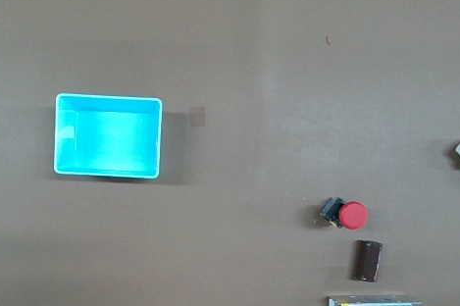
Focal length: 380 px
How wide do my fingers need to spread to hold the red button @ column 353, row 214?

Around 1.6 in

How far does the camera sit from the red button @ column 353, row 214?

Around 20.7 in

